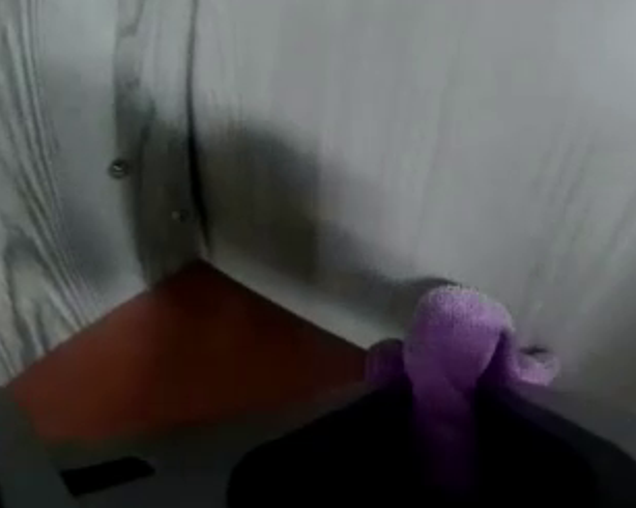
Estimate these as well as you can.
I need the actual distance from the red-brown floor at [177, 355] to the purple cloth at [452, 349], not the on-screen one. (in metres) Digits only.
0.11
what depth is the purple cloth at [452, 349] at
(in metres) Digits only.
0.09
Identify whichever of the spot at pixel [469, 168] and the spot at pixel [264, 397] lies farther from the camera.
spot at pixel [264, 397]
